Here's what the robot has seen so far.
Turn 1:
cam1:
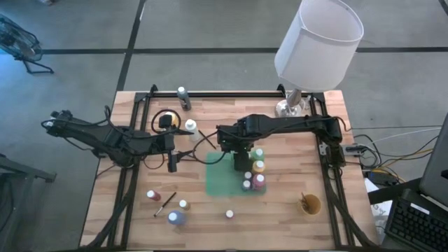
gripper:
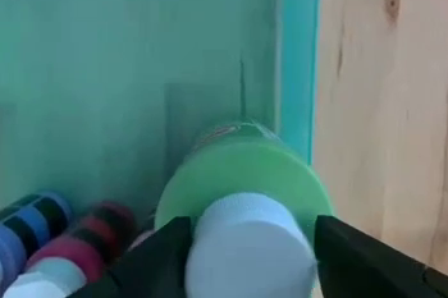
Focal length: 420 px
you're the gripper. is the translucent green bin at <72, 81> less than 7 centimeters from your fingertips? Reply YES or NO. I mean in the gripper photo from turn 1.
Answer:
NO
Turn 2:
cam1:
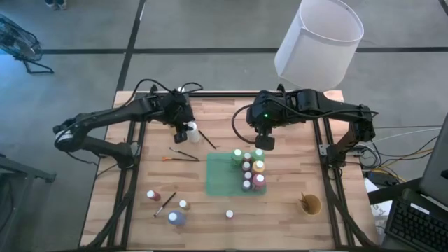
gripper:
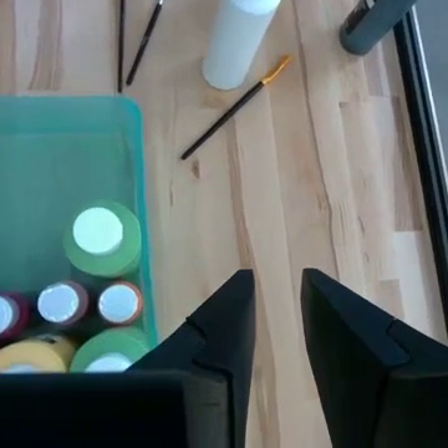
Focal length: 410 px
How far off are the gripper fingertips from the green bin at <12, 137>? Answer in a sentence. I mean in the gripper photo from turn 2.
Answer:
The green bin at <12, 137> is 38.0 centimeters away.
